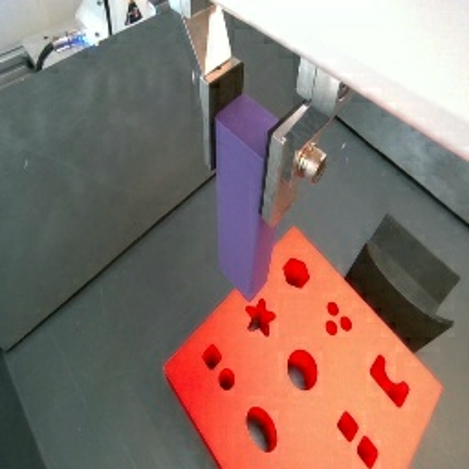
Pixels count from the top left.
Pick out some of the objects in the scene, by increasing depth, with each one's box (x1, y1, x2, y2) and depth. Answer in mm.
- red board with holes: [165, 229, 442, 469]; 361 mm
- black curved block: [346, 216, 460, 352]; 438 mm

